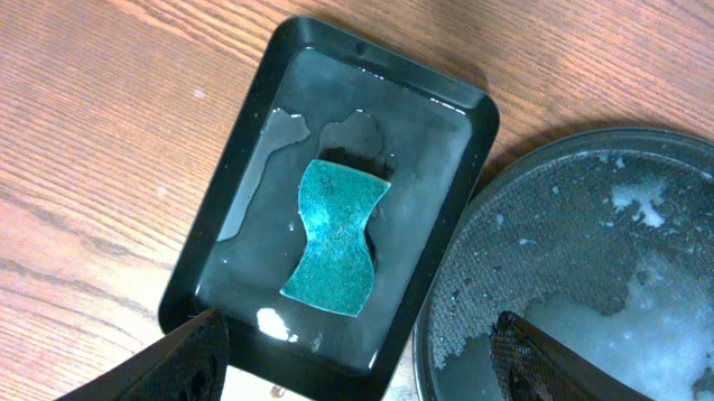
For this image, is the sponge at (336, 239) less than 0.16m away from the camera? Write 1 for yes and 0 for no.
0
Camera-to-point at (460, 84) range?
around 0.286m
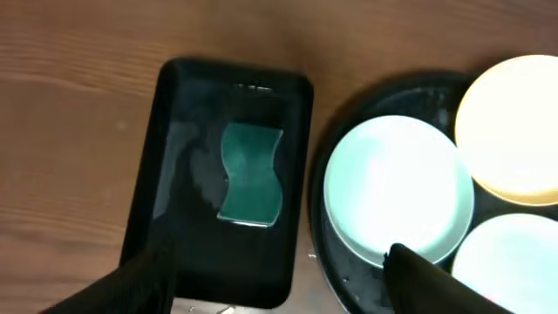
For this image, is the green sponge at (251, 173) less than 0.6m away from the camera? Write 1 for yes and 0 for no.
1
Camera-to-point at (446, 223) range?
around 0.359m
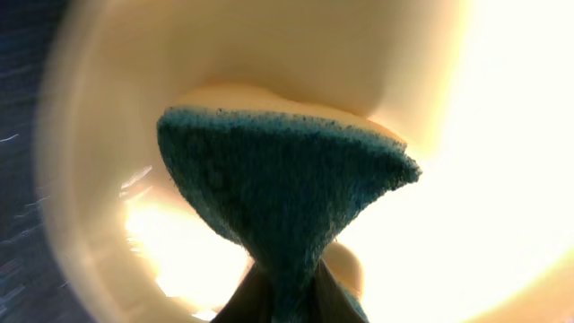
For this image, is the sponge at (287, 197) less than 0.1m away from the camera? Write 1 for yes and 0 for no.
1
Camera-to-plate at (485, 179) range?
around 0.110m
